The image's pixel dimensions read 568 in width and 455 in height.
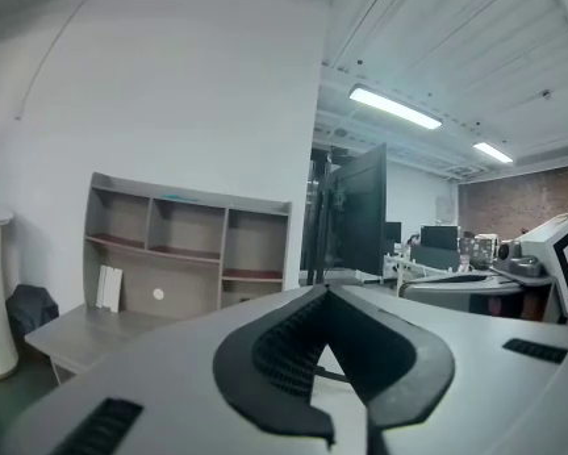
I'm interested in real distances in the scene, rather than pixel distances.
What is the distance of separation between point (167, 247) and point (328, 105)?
2554 mm

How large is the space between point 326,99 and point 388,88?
82.2cm

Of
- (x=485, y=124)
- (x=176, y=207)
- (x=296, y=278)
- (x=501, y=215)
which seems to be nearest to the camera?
(x=176, y=207)

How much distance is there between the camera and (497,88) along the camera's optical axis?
1051mm

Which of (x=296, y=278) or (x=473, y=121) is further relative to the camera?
(x=473, y=121)

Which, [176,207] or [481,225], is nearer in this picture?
[176,207]

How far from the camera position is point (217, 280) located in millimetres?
936

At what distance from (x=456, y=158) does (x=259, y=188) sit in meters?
4.127

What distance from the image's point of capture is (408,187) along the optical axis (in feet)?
11.574

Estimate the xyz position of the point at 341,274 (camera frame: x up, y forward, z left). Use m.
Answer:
(-0.934, 3.773, -1.080)

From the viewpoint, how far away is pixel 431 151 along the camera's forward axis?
273.0 cm

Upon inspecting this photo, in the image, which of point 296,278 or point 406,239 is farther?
point 406,239

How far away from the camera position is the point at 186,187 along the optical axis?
89.0 centimetres

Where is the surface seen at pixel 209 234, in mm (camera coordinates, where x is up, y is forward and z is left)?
(-39, 915, 338)

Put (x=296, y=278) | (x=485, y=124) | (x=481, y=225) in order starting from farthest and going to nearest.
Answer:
(x=481, y=225) → (x=485, y=124) → (x=296, y=278)

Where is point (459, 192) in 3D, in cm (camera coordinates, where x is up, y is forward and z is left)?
(68.6, 368.7, -432.5)

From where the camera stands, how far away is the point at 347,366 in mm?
92

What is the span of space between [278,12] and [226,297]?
5.735 ft

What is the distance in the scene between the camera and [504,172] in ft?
8.273

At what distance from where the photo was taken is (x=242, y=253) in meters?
0.944

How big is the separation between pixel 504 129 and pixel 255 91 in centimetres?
369.9

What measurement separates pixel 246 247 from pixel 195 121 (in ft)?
2.164

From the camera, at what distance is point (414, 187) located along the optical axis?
3.553 m
